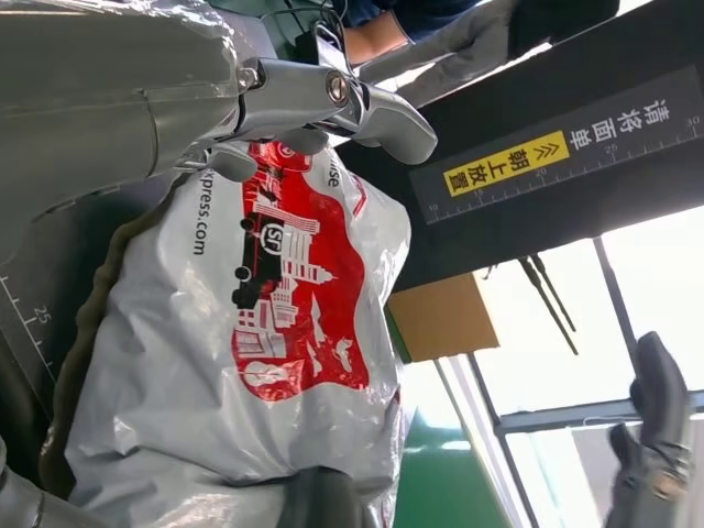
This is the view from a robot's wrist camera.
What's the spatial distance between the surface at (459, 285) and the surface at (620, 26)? 317mm
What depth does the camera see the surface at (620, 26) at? 336mm
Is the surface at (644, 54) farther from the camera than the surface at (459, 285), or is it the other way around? the surface at (459, 285)
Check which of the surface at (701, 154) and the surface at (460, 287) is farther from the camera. the surface at (460, 287)
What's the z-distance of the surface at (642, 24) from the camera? 331mm
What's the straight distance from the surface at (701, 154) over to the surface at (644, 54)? 78mm
